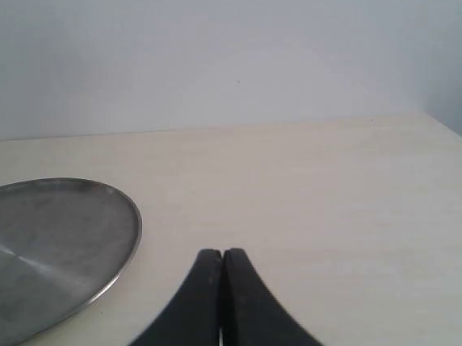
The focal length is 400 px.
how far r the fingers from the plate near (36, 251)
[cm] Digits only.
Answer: 40.5
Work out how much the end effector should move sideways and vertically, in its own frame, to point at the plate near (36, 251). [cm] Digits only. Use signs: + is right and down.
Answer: [-20.8, 17.7]
